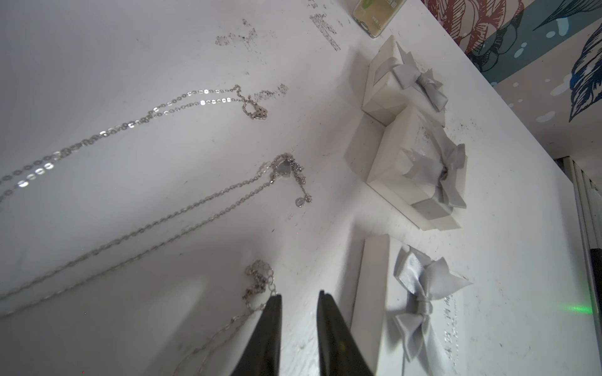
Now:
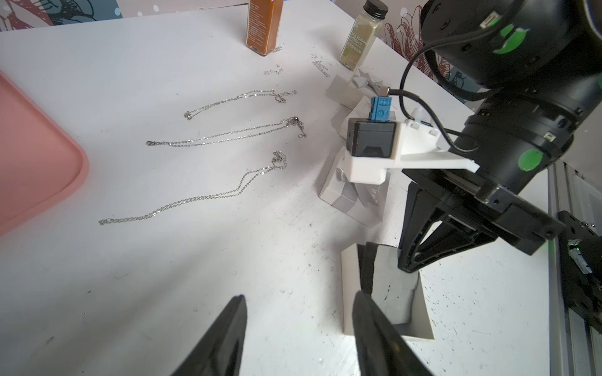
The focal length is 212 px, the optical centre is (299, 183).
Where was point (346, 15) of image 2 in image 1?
out of view
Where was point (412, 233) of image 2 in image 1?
moved
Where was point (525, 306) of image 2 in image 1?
out of view
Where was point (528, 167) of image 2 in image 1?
moved
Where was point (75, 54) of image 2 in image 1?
out of view
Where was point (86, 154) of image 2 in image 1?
out of view
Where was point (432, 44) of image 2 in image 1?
moved
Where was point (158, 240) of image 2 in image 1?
out of view
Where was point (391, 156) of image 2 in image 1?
moved
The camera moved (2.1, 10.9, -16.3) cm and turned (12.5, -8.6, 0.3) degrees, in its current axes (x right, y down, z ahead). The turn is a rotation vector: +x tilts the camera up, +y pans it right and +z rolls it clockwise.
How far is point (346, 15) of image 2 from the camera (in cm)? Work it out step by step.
Match in image 1: out of view, so can't triangulate
Depth ≈ 58.9 cm
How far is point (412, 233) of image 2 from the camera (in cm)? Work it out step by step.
Match in image 1: it moved, so can't triangulate
Depth ≈ 19.0 cm
